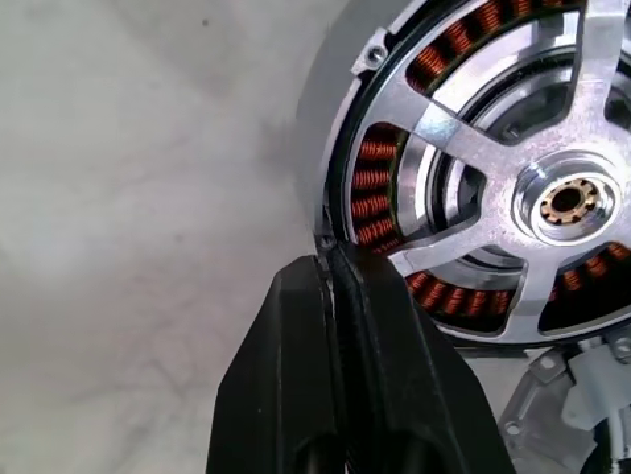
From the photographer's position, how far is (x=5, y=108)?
142 millimetres

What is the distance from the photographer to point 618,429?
0.409ft

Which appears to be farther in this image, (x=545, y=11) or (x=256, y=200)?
(x=256, y=200)

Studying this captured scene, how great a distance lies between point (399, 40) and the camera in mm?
90

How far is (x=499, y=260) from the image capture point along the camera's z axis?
0.12 m

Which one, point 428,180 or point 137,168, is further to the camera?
point 137,168

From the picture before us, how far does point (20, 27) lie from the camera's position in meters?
0.14

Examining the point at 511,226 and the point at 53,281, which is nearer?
the point at 511,226

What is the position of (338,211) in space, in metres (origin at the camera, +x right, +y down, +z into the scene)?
(0.005, -0.005, 0.108)

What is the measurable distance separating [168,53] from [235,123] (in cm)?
2.8

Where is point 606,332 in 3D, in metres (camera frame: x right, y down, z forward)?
(0.070, 0.023, 0.129)

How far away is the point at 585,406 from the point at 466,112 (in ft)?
0.26

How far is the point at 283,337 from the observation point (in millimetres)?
68

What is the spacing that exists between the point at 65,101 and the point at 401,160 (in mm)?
100

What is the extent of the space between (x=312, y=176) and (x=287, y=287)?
3.0cm

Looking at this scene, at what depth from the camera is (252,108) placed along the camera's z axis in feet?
0.49

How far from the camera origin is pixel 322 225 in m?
0.11

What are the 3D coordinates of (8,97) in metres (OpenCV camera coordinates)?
(-0.089, -0.040, 0.142)

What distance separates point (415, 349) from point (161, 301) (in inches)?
4.22

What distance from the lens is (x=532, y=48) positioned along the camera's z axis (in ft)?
0.31
